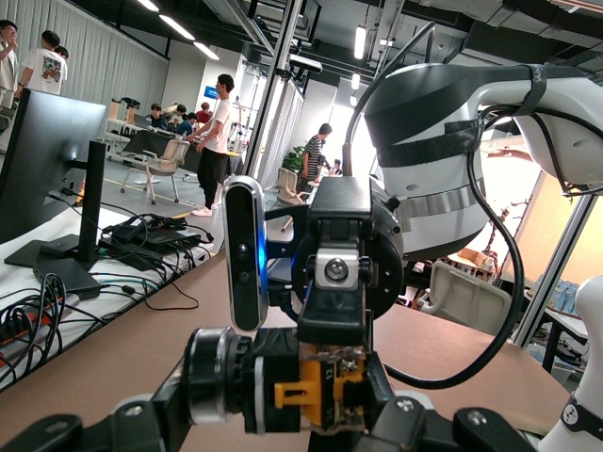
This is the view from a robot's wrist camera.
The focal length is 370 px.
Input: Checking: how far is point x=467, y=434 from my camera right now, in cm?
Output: Point x=467, y=434 sits about 9.6 cm away.
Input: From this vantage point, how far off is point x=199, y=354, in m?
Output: Approximately 0.132 m.
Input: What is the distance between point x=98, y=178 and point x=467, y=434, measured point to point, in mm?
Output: About 1140 mm, straight-line.
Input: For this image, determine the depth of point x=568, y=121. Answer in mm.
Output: It's about 365 mm away.
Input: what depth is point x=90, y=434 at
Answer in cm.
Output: It's roughly 10.8 cm from the lens.
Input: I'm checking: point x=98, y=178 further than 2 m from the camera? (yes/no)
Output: No.
